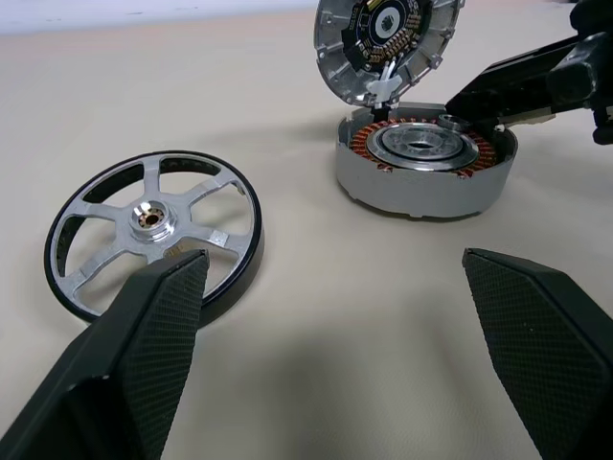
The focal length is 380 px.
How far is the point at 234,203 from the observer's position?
0.666ft

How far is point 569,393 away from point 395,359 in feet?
0.226

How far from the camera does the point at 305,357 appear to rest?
0.430 feet

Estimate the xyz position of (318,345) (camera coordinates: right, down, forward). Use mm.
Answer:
(5, 41, 135)

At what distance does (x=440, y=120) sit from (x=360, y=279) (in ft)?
0.377

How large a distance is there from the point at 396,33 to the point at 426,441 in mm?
200

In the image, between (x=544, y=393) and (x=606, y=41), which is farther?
(x=606, y=41)

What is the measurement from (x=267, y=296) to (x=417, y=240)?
3.00 inches

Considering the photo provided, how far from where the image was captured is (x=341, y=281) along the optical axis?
0.521 ft

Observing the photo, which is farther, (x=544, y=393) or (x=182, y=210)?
(x=182, y=210)

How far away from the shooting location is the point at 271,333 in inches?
5.48

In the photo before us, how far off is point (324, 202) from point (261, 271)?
0.194 feet

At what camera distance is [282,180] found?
0.223 meters

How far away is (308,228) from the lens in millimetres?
189

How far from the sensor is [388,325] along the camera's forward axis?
0.138 meters

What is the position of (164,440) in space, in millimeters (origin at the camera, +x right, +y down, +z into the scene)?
(-27, 41, 72)

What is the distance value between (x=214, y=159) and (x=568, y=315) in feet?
0.464

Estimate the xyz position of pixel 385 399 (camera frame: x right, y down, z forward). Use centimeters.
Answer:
(2.6, 5.4, 11.9)

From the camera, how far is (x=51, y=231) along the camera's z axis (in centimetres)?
14.7

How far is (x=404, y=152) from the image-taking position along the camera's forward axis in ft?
0.638

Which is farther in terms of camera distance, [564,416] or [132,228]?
[132,228]

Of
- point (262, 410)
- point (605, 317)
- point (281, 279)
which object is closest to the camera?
point (605, 317)

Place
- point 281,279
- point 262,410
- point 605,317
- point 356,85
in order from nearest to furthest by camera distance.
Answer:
point 605,317, point 262,410, point 281,279, point 356,85
